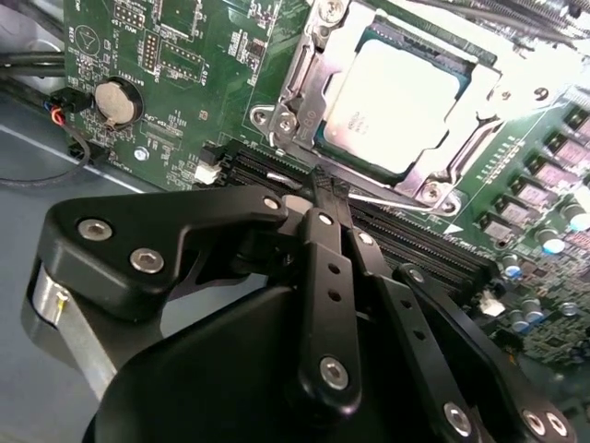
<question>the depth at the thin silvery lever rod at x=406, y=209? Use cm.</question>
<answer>17.1 centimeters</answer>
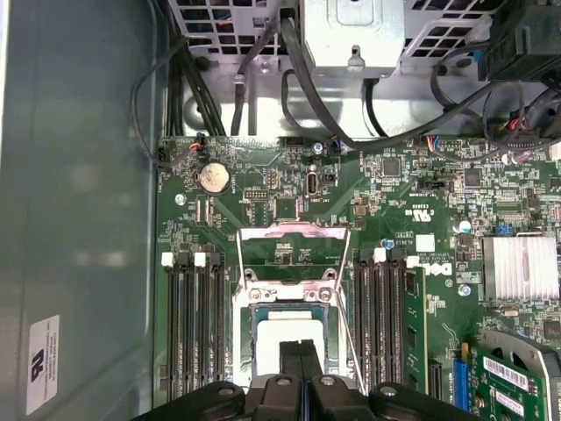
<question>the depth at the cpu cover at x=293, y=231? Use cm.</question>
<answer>23.7 centimeters</answer>
